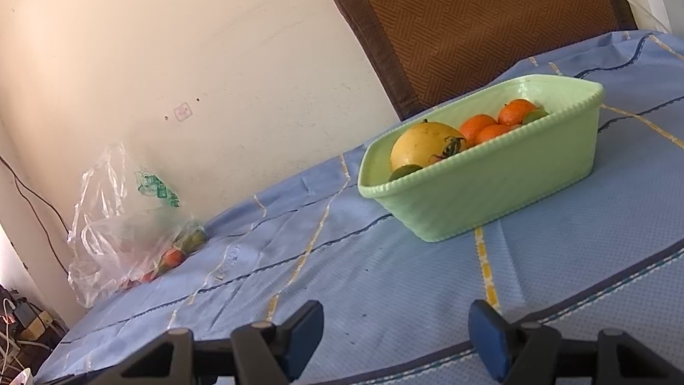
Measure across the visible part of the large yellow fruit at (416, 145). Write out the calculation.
Physical size ≈ 5.3 cm
Endpoints: (390, 156), (457, 131)
Size in pixels = √((457 - 390)² + (156 - 131)²) = 72 px
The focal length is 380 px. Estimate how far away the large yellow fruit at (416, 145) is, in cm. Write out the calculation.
Depth = focal length · physical size / size in pixels = 380 · 5.3 / 72 = 28.0 cm
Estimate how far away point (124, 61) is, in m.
0.511
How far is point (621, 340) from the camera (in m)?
0.077
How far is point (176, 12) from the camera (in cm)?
47.4
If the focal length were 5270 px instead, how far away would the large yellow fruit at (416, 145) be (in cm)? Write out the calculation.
Depth = focal length · physical size / size in pixels = 5270 · 5.3 / 72 = 387.9 cm
